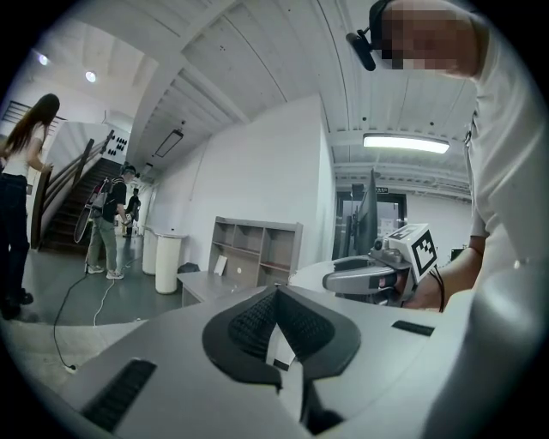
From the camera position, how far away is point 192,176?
2066 mm

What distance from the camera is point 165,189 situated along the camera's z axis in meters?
2.866

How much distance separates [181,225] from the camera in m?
1.958

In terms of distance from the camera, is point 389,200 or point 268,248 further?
point 389,200

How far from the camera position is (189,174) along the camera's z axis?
217.8cm

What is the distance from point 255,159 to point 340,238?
290.2cm

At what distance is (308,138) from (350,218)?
0.862m

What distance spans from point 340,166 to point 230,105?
219.6 centimetres

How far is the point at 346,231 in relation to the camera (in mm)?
1134

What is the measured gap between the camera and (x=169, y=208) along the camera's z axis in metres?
2.432

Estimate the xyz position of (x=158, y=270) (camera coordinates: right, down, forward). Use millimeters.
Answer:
(-1390, 607, 1199)

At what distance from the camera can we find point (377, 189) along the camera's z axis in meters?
2.316

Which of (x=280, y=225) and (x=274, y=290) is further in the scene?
(x=280, y=225)

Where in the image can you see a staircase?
(78, 196)

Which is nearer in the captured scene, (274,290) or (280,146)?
(274,290)

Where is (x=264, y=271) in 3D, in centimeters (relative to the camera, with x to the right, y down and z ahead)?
(-7.2, 42.1, 102.3)

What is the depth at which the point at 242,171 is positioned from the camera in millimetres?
1415

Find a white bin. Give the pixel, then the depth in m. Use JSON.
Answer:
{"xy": [169, 257], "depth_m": 1.277}

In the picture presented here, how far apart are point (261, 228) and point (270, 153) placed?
0.780 m
